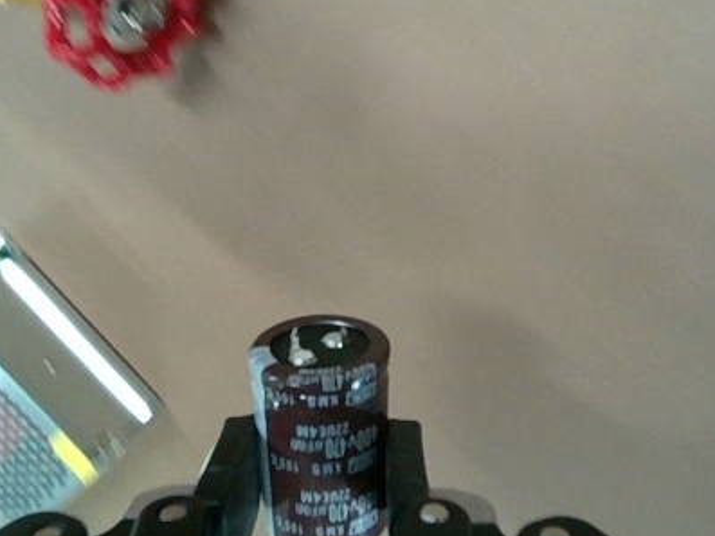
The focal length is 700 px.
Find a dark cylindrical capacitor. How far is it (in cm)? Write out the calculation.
Location: (316, 366)
Opposite edges: (262, 437), (386, 437)
Span in pixels = 386 - 262 = 124 px
Actual span ≈ 2.7 cm
Depth = focal length · actual span / span in pixels = 700 · 2.7 / 124 = 15.2 cm
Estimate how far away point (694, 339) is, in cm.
20.4
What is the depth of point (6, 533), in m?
0.110
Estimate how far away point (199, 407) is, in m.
0.280
